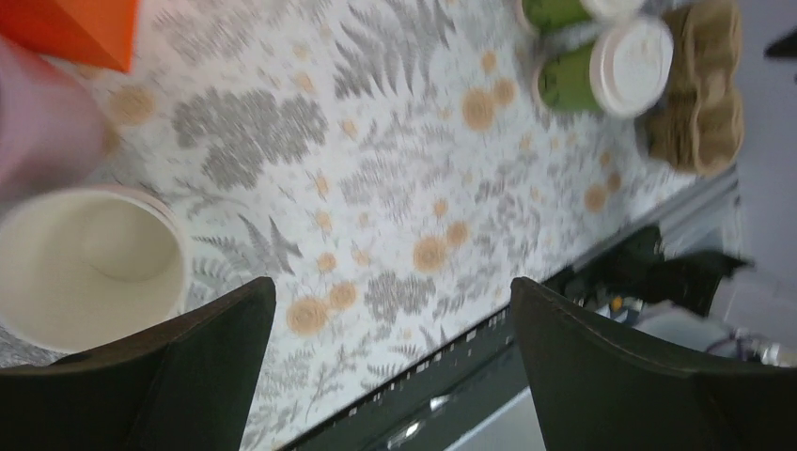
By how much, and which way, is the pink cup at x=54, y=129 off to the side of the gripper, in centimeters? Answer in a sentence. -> The TCP must translate sideways to align with the pink cup at x=54, y=129, by 19.0 centimeters left.
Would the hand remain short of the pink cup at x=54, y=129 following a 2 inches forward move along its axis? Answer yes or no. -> Yes.
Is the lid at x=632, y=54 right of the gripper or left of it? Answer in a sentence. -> With respect to the fingers, the lid at x=632, y=54 is located on the right.
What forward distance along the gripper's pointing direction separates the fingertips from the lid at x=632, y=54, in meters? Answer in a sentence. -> Looking down the gripper's axis, the fingertips are behind the lid at x=632, y=54 by 0.288 meters.
